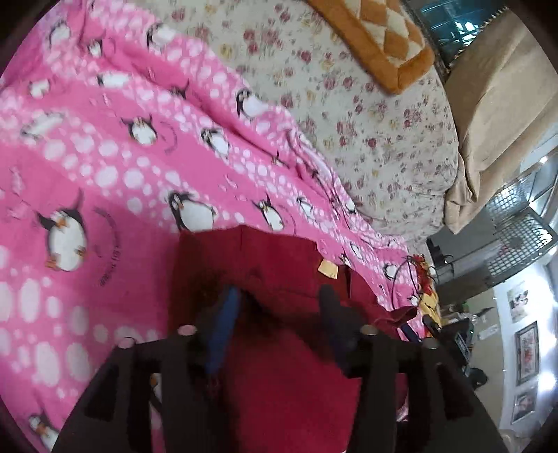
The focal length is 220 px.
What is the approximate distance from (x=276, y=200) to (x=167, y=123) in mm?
182

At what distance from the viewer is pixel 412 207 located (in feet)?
2.02

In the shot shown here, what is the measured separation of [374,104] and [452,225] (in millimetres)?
708

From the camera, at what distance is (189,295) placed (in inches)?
5.14

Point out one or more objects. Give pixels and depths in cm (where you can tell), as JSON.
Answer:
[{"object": "pink penguin blanket", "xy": [104, 167], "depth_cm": 12.4}, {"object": "dark red garment", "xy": [279, 365]}]

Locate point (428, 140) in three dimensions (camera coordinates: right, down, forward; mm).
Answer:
(432, -269, 467)

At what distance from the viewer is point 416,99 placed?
378 mm

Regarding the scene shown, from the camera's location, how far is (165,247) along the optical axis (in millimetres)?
140

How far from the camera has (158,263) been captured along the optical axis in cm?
13.0

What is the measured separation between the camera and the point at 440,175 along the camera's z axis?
22.36 inches

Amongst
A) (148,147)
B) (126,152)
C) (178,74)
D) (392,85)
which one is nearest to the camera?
(126,152)

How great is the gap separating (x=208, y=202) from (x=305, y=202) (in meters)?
0.22

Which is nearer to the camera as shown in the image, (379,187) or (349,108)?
(349,108)

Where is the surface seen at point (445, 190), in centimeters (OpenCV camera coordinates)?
(66.6, -17.3, 65.4)

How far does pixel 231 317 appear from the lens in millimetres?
98

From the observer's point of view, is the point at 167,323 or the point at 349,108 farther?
the point at 349,108

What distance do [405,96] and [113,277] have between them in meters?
0.60

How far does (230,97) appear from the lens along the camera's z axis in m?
0.26
